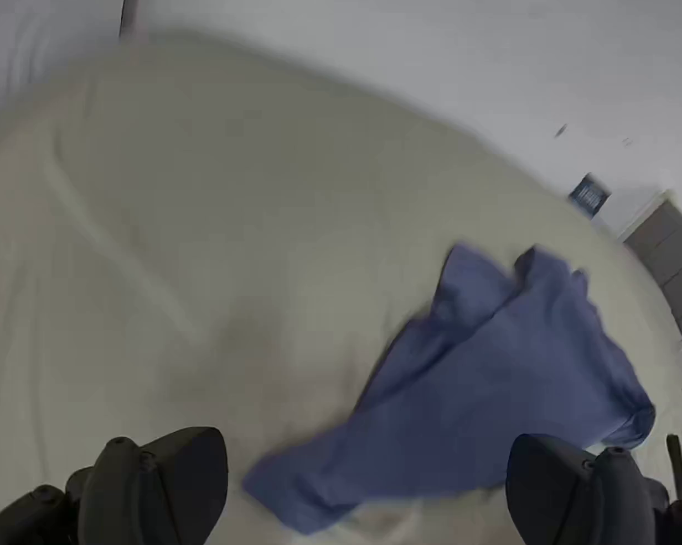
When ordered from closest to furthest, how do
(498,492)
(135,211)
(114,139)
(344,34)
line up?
(498,492)
(135,211)
(114,139)
(344,34)

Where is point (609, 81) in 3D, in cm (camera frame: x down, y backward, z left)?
(-69.1, -67.3, -88.7)

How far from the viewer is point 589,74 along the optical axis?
2.252 ft

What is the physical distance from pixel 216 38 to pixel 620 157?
1.50 meters

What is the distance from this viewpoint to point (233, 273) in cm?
27.7

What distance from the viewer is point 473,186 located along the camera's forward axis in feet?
1.96

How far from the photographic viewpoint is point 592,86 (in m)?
0.71

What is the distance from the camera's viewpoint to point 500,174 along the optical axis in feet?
2.44

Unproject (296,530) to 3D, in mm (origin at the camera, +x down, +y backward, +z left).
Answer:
(174, -164, 35)

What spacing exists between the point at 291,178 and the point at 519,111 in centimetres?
92.0

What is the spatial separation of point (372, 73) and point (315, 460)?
3.409 ft

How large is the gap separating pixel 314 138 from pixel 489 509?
0.54 meters

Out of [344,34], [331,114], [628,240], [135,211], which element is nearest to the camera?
[135,211]

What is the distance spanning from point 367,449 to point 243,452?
9.5 cm

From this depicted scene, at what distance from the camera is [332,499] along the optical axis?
18.5 cm

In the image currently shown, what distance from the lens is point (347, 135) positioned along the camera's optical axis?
1.749 feet

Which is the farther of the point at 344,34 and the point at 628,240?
the point at 628,240

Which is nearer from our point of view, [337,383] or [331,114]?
[337,383]

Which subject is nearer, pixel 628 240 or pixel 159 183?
pixel 159 183

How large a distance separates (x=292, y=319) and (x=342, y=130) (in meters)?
0.41

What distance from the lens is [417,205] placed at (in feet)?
1.48

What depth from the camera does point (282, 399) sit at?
0.22 metres

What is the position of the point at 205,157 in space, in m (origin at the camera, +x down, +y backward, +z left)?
(-0.148, -0.362, 0.174)
